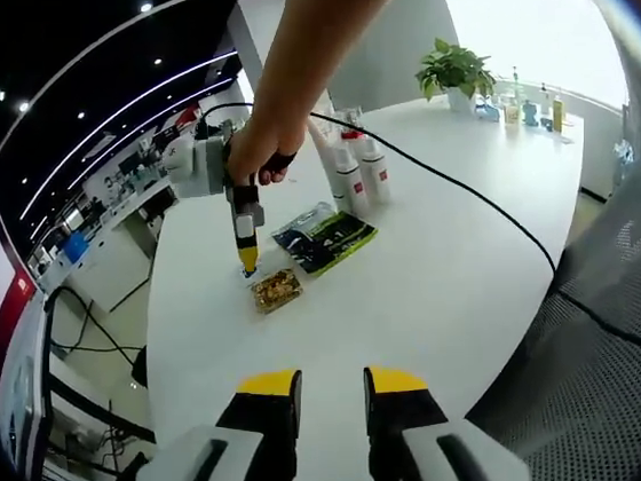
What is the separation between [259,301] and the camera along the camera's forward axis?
30.2 centimetres

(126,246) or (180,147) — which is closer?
(180,147)

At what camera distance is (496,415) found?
4.46 inches

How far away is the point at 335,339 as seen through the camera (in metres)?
0.228

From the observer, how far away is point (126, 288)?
2049 mm

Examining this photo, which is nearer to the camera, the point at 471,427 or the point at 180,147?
the point at 471,427

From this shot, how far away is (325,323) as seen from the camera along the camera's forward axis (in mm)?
248

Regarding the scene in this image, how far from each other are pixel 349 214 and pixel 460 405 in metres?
0.314

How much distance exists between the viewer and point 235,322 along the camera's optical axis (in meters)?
0.290

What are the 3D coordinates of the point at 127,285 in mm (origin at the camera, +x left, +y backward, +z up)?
(2194, -2054, -458)

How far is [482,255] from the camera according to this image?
0.245 metres

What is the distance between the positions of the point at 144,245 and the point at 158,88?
145.78 inches

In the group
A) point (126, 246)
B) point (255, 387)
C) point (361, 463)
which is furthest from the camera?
point (126, 246)

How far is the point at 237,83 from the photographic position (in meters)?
4.850

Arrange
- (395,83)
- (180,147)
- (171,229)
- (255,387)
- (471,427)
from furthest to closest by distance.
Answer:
(395,83) → (171,229) → (180,147) → (255,387) → (471,427)

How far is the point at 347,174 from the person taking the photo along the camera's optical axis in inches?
13.59

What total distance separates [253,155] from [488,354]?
302mm

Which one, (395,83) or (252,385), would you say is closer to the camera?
(252,385)

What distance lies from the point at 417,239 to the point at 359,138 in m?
0.177

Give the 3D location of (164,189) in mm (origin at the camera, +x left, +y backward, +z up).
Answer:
(1537, -1985, 527)

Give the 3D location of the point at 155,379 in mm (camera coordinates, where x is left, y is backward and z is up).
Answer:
(239, -240, -190)

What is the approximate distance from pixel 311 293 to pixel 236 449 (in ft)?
0.805

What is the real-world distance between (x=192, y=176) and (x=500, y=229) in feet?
1.306
